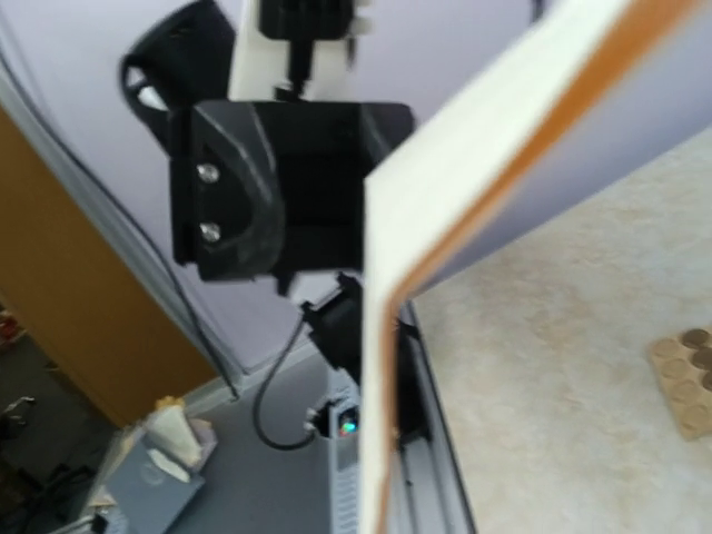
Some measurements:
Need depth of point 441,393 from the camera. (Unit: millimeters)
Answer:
598 millimeters.
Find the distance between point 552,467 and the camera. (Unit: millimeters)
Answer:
442 millimeters.
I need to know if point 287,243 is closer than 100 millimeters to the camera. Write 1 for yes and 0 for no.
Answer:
0
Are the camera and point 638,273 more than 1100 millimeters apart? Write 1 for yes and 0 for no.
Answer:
0
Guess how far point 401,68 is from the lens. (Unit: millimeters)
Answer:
711 millimeters.
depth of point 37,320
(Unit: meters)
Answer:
1.475 meters.
